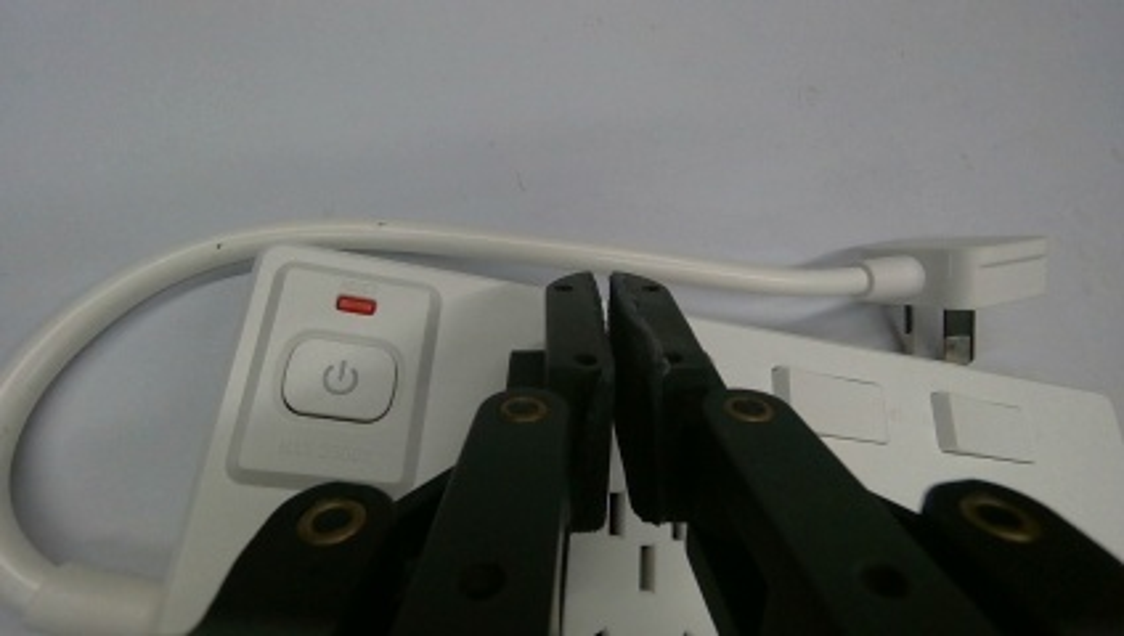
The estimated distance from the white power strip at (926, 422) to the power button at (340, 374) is 5 inches.
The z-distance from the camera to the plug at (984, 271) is 6 inches.
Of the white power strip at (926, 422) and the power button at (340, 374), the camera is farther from the white power strip.
